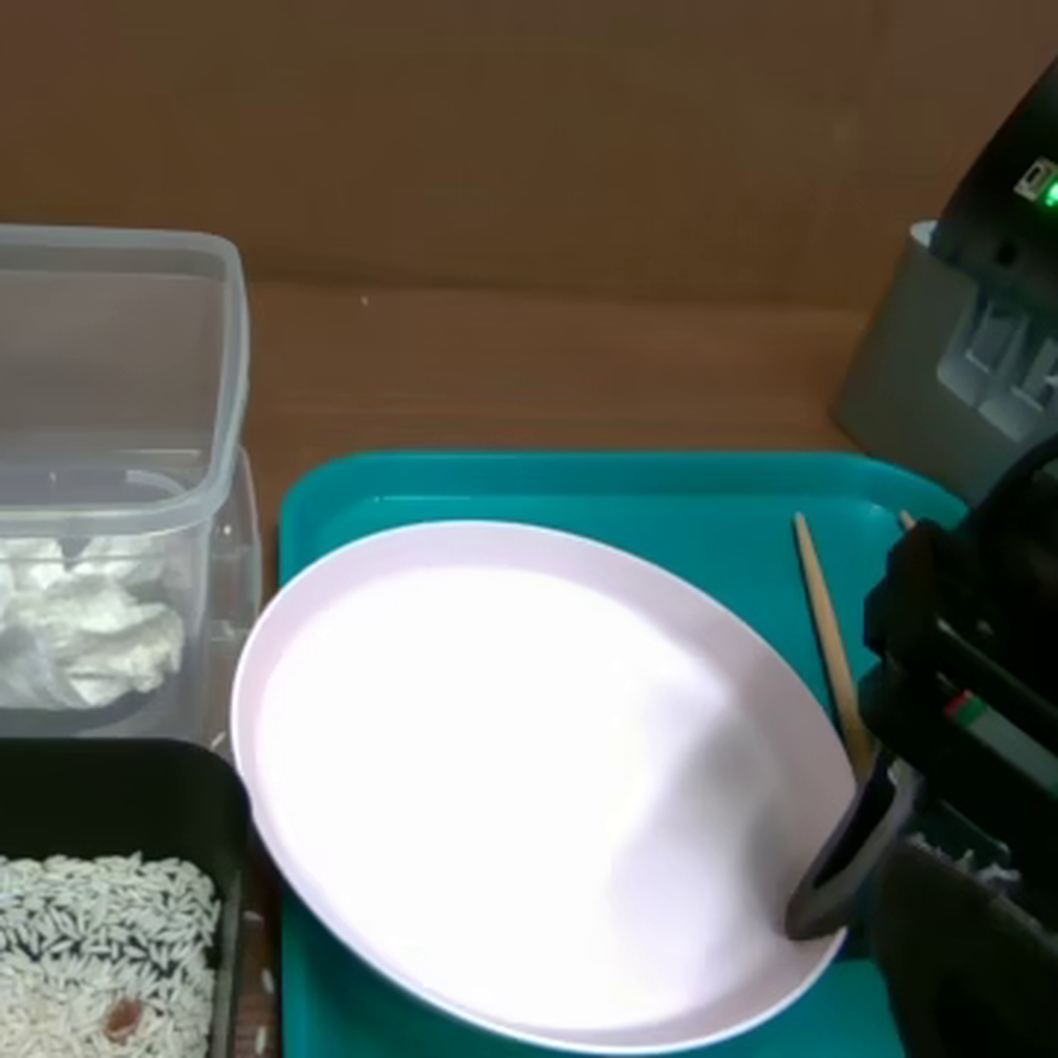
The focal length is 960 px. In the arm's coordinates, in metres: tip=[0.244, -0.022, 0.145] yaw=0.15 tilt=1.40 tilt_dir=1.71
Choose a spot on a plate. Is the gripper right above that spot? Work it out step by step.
Plate: pixel (545, 762)
Going straight down, the gripper lands: below the image
Offset right in the image ≈ 0.053 m
Offset up in the image ≈ 0.143 m
Image right, in the arm's axes = (cos(yaw), sin(yaw)) = (cos(0.15), sin(0.15)) = (0.989, 0.149)
Image up, in the arm's axes = (-sin(yaw), cos(yaw)) = (-0.149, 0.989)
Move = offset right * image right + offset up * image up = 0.053 * (0.989, 0.149) + 0.143 * (-0.149, 0.989) = (0.031, 0.149) m
Target = tip + move = (0.244, -0.022) + (0.031, 0.149) = (0.275, 0.127) m
Distance to move = sqrt(0.031^2 + 0.149^2) = 0.152 m
Lined up (within 0.02 m)? 0.152 >= 0.02, so no
